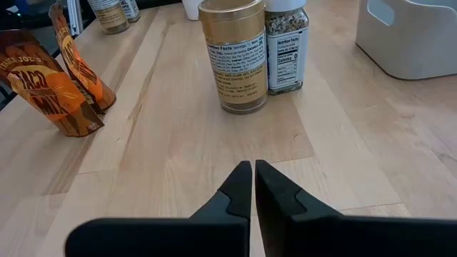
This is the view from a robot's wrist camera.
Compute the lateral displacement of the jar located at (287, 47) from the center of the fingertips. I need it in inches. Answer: Best guess: 1.9 inches to the right.
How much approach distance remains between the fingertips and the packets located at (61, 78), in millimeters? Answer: Around 139 millimeters to go.
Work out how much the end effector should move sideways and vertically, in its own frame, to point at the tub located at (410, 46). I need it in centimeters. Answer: Shift 17.4 centimeters to the right and 5.3 centimeters up.
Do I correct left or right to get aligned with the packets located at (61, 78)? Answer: Left.
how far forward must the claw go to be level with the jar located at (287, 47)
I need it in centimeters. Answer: About 15.3 centimeters.
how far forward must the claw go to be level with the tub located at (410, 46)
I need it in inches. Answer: 6.0 inches from the fingertips.
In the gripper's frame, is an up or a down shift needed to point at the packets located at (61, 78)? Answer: Move the gripper up.
